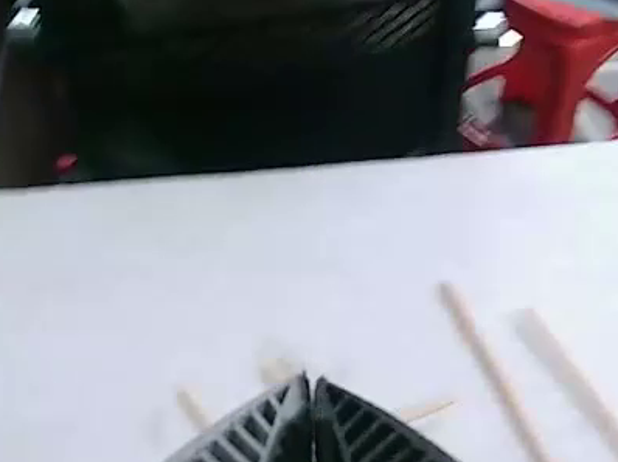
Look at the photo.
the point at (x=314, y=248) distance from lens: 37 centimetres
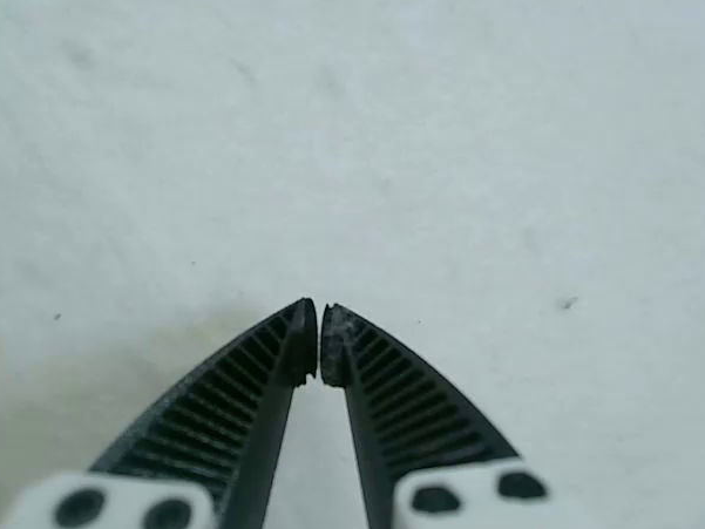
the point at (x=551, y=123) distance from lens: 18 centimetres
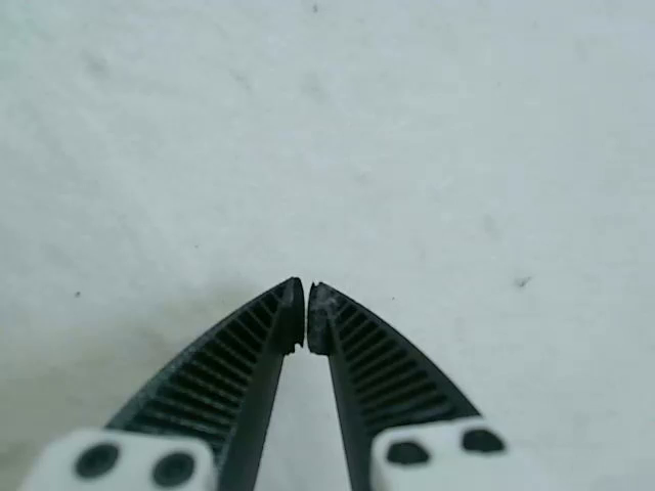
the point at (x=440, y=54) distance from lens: 17 centimetres
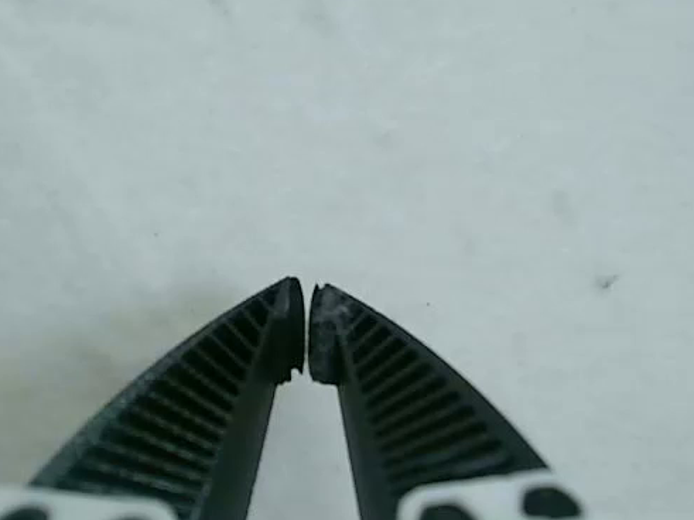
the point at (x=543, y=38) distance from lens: 18 centimetres
